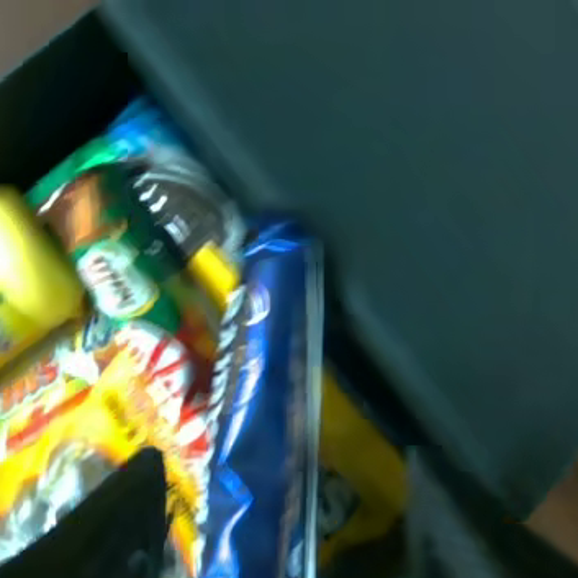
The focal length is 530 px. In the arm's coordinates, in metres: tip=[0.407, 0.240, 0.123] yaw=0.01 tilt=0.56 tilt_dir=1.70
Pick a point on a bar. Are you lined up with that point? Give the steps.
Bar: pixel (270, 410)
Going straight down, the gripper lands at: (291, 451)
Gap right in the picture ≈ -0.006 m
Gap up in the picture ≈ 0.010 m
Picture right, in the arm's axes = (cos(yaw), sin(yaw)) = (cos(0.01), sin(0.01)) = (1.000, 0.010)
Picture up, in the arm's axes = (-sin(yaw), cos(yaw)) = (-0.010, 1.000)
Move = gap right · picture right + gap up · picture up = -0.006 · (1.000, 0.010) + 0.010 · (-0.010, 1.000) = (-0.006, 0.010) m
Target = tip + move = (0.407, 0.240) + (-0.006, 0.010) = (0.401, 0.250) m
Length of the move = √((-0.006)² + 0.010²) = 0.012 m
Lined up (within 0.02 m)? 0.012 < 0.02, so yes
